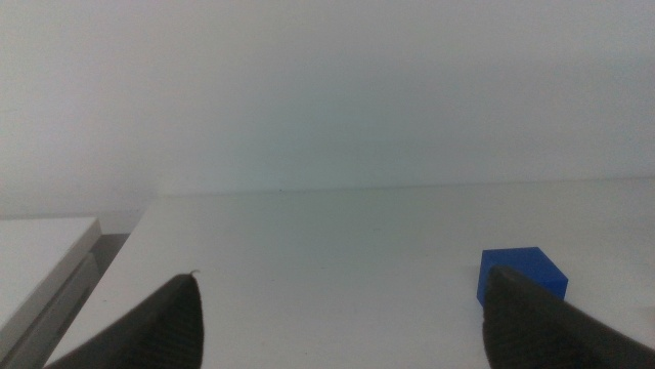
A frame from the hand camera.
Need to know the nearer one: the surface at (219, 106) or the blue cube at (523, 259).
The nearer one is the blue cube at (523, 259).

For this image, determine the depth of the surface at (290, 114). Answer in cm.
Around 60.7 cm.

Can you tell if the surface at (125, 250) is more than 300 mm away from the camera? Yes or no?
Yes

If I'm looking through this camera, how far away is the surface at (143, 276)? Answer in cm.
Maybe 46.9 cm.

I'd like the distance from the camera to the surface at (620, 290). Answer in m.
Around 0.430 m.

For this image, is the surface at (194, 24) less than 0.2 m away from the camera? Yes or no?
No

